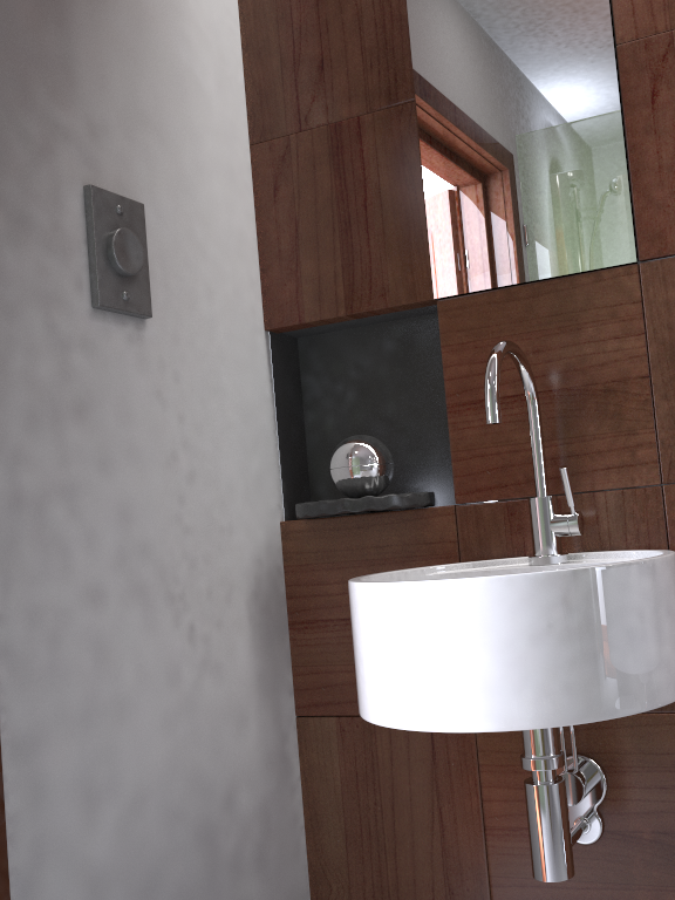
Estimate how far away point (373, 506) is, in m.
1.638
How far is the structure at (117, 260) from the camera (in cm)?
140.5
